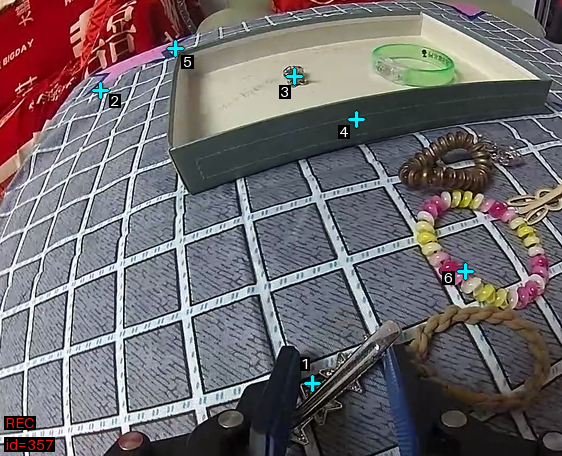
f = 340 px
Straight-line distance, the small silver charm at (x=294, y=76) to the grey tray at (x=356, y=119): 109 millimetres.
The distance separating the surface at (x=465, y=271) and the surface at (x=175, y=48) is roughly 511 millimetres.
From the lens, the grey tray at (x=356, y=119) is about 190 millimetres away.
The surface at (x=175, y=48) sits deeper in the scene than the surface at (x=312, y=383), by 340 millimetres.
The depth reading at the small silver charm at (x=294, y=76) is 270 millimetres.
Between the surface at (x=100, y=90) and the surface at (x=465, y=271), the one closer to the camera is the surface at (x=465, y=271).
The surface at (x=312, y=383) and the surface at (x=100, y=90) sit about 477 millimetres from each other.
